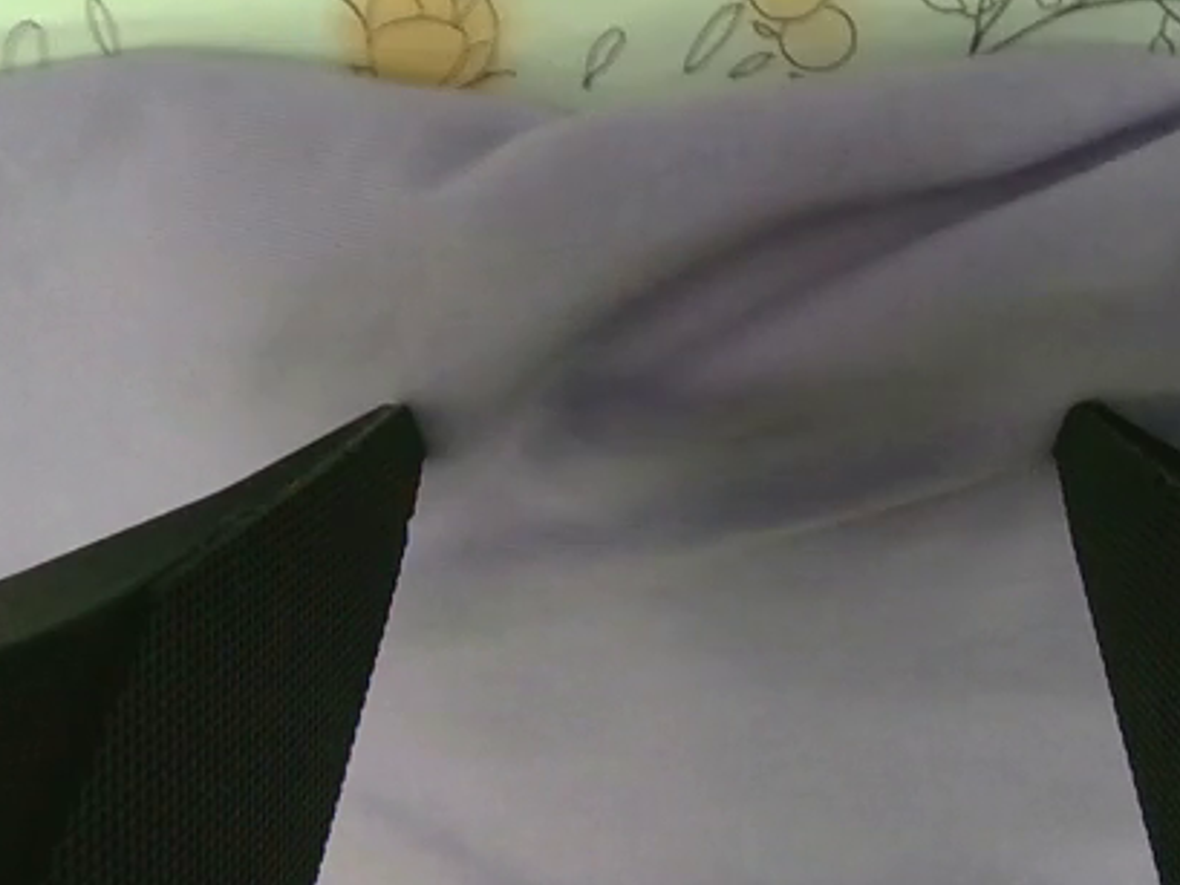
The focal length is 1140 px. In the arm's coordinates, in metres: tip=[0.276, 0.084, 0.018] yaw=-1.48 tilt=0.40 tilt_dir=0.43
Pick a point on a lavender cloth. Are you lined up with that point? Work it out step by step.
Lavender cloth: at (685, 722)
Spot straight below the gripper: (737, 432)
Gap right in the picture ≈ -0.009 m
Gap up in the picture ≈ -0.054 m
Picture right, in the arm's axes = (cos(yaw), sin(yaw)) = (cos(-1.48), sin(-1.48)) = (0.091, -0.996)
Picture up, in the arm's axes = (-sin(yaw), cos(yaw)) = (0.996, 0.091)
Move = gap right * picture right + gap up * picture up = -0.009 * (0.091, -0.996) + (-0.054) * (0.996, 0.091) = (-0.055, 0.004) m
Target = tip + move = (0.276, 0.084) + (-0.055, 0.004) = (0.221, 0.088) m
Distance to move = sqrt((-0.055)^2 + 0.004^2) = 0.055 m
Lined up (within 0.02 m)? 0.055 >= 0.02, so no
